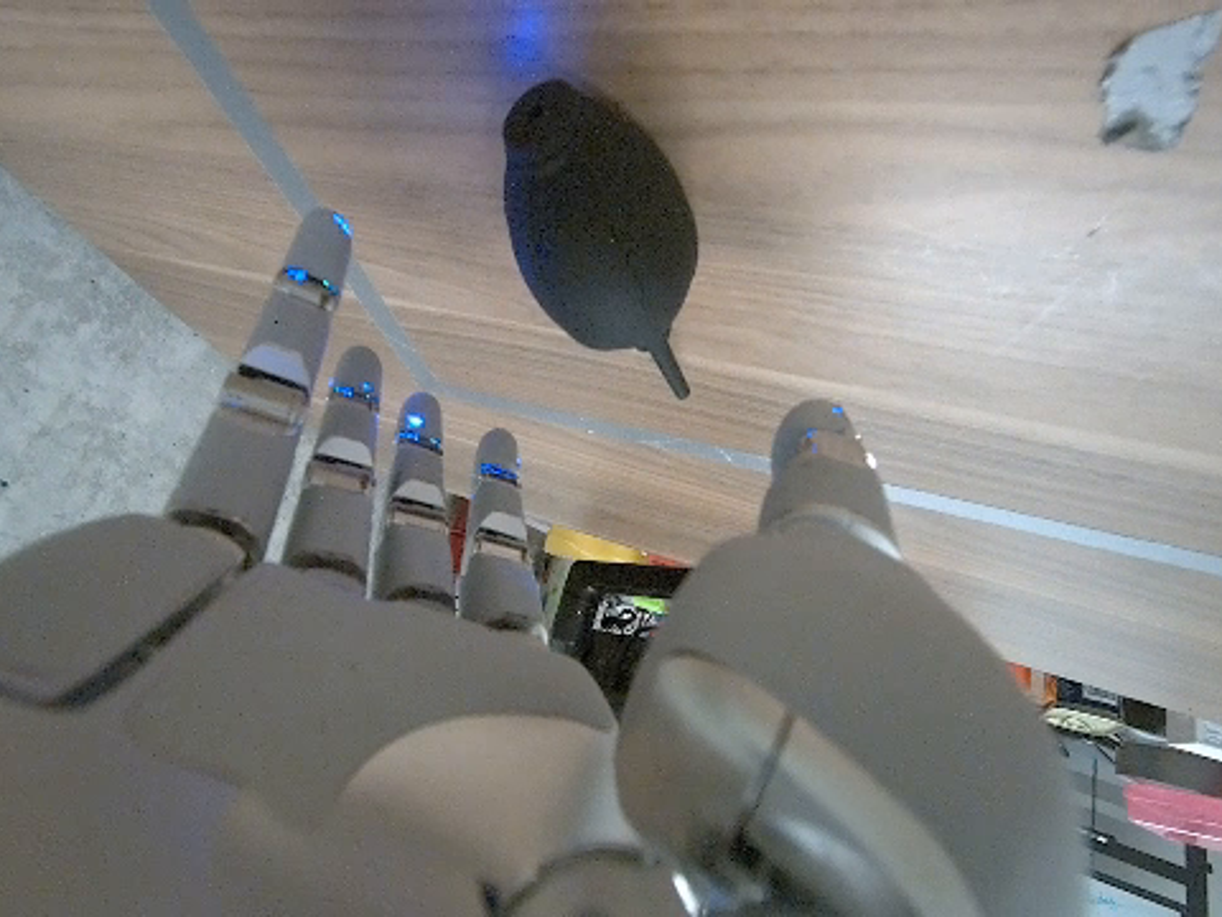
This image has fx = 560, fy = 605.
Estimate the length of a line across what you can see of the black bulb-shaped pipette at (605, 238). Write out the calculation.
Physical size ≈ 5.5 cm
Edges: (513, 242), (697, 236)
Apparent size = sqrt((697 - 513)^2 + (242 - 236)^2) = 184 px
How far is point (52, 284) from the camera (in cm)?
35.7
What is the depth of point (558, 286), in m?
0.162
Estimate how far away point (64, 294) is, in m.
0.365
